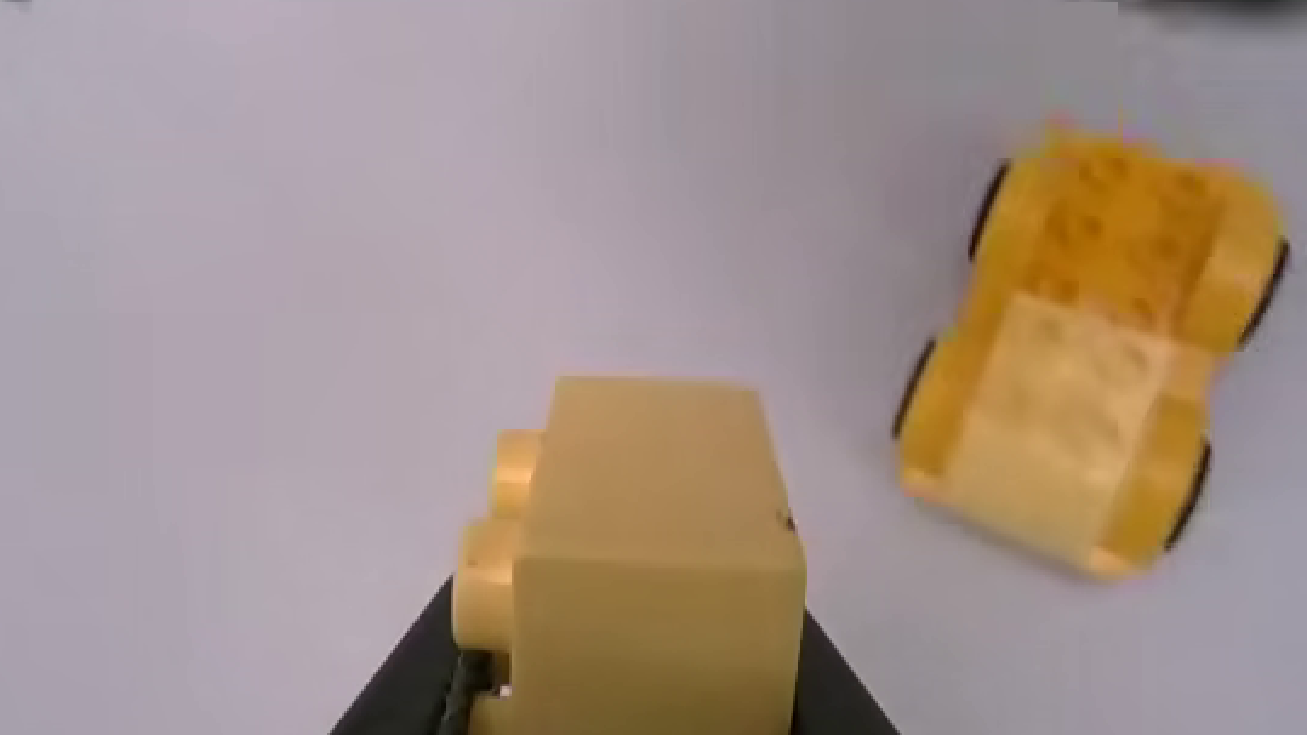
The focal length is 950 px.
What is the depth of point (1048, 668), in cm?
21.1
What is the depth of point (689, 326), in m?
0.262
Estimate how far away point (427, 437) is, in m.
0.277
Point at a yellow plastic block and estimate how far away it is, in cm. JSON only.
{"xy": [648, 566], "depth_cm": 6.0}
